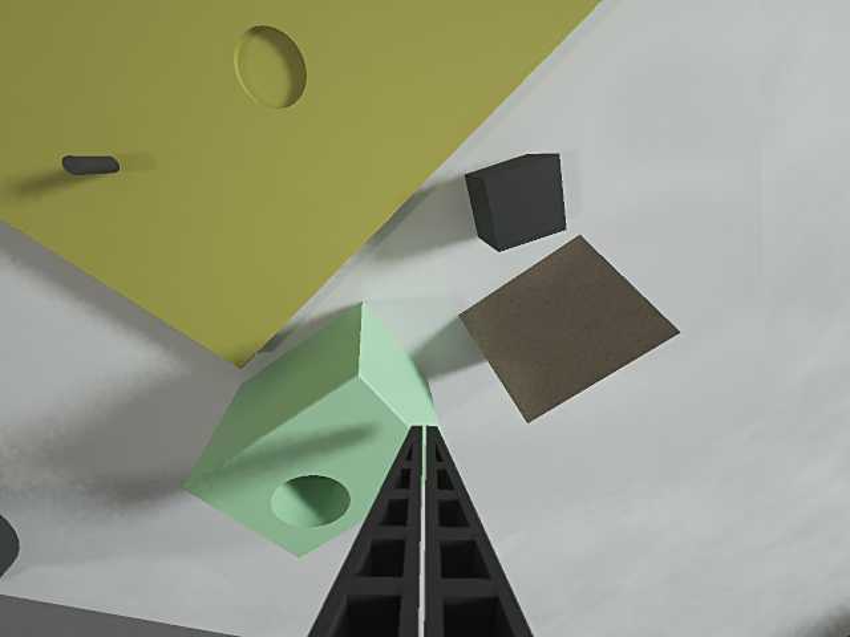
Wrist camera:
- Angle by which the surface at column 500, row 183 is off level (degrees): 0 deg
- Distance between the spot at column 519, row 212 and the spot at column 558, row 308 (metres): 0.05 m
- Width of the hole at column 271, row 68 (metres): 0.02 m
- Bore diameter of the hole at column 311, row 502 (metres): 0.03 m
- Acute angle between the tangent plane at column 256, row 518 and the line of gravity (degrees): 90 deg
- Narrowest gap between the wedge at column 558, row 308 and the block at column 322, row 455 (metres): 0.03 m
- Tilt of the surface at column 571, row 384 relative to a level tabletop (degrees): 55 deg
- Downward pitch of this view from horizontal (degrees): 63 deg
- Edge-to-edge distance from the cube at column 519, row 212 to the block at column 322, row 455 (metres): 0.06 m
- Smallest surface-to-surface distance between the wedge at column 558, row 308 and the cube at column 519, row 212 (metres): 0.02 m
